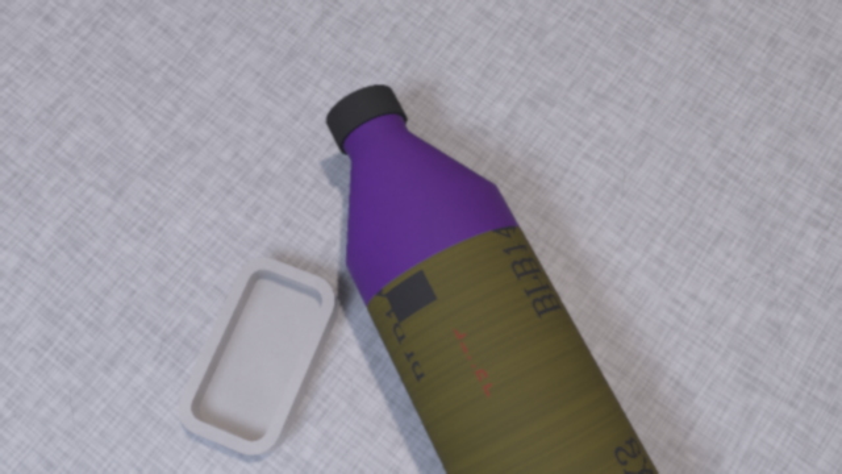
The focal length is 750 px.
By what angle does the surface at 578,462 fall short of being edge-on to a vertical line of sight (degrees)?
82

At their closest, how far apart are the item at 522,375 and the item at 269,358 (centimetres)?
1.2

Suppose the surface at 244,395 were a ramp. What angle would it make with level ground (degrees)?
0

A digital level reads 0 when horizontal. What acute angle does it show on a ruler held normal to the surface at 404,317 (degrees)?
46

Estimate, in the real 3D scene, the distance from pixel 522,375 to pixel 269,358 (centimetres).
11.2

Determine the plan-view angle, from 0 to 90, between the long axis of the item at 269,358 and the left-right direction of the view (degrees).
69

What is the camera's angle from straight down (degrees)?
16

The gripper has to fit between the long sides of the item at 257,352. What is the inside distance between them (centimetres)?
3.1

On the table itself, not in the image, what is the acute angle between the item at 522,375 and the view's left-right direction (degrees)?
63

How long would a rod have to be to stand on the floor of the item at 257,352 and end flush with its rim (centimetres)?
1.1

